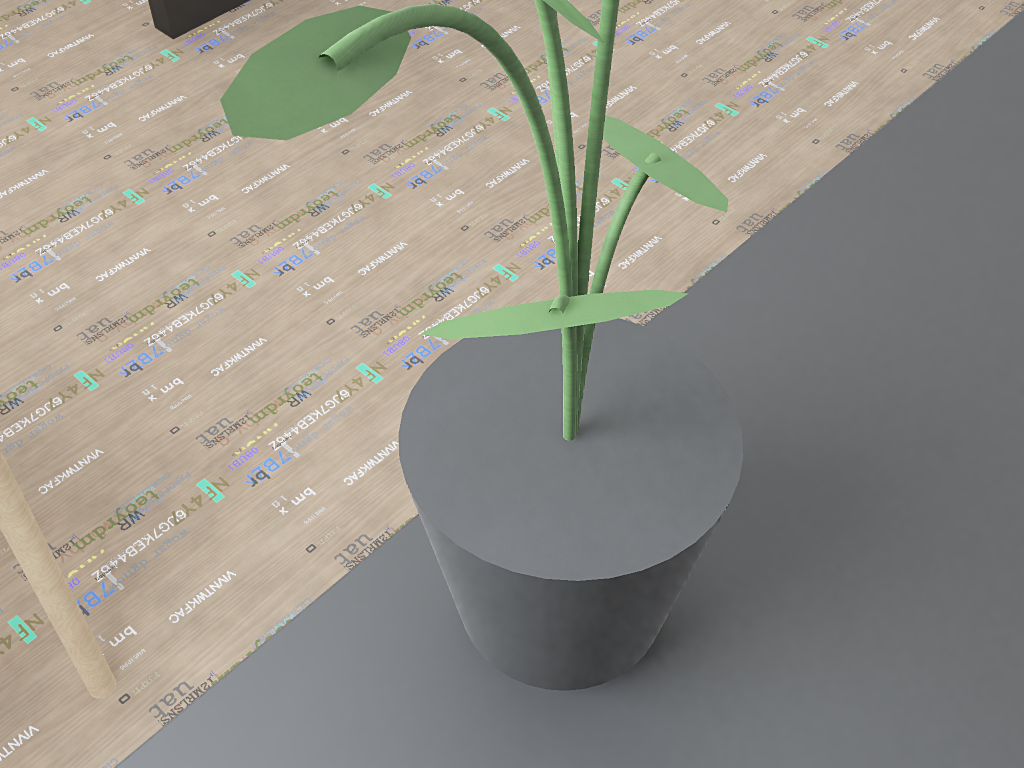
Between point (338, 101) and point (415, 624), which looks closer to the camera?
point (338, 101)

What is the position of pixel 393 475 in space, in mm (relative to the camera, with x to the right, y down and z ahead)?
(-139, 107, 1452)

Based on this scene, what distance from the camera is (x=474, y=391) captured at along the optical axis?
0.428 meters

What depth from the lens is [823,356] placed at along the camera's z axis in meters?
0.579

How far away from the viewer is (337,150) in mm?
1854

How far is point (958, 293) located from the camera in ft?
1.991

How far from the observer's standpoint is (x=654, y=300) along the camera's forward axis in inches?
13.26

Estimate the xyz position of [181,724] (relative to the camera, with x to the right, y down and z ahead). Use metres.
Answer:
(-0.122, 0.126, 0.458)

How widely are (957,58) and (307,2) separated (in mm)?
1086

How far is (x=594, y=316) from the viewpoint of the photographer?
0.331m

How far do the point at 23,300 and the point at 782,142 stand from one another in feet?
3.635

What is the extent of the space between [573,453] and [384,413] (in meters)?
1.119

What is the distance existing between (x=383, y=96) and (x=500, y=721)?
5.265 ft

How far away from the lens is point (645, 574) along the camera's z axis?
1.261ft

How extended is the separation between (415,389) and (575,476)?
66 millimetres

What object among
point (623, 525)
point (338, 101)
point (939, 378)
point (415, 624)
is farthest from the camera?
point (939, 378)

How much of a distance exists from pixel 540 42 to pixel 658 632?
5.582 ft

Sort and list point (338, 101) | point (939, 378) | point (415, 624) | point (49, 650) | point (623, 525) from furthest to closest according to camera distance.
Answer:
point (49, 650)
point (939, 378)
point (415, 624)
point (623, 525)
point (338, 101)

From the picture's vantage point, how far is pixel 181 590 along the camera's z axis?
1.349 metres

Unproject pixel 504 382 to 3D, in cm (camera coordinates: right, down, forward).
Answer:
(-0.3, -0.1, 43.0)

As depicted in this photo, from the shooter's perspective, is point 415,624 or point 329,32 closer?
point 329,32

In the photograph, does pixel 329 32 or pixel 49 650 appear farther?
pixel 49 650

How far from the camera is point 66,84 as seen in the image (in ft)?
6.446
